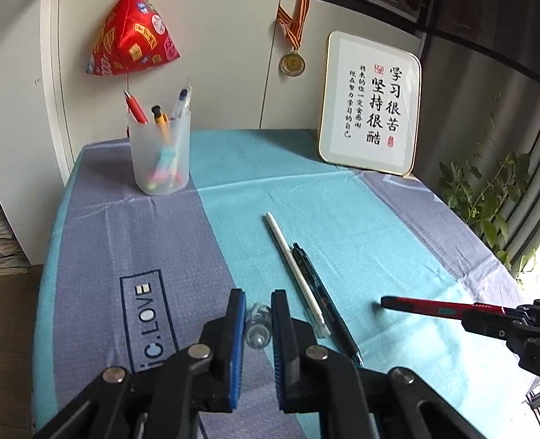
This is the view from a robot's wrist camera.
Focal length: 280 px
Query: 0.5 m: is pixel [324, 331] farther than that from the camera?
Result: No.
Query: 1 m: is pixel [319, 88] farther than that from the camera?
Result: No.
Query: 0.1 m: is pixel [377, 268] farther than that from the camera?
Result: Yes.
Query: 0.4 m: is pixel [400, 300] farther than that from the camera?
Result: No.
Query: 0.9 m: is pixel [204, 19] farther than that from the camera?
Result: No.
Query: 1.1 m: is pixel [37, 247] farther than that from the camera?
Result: No.
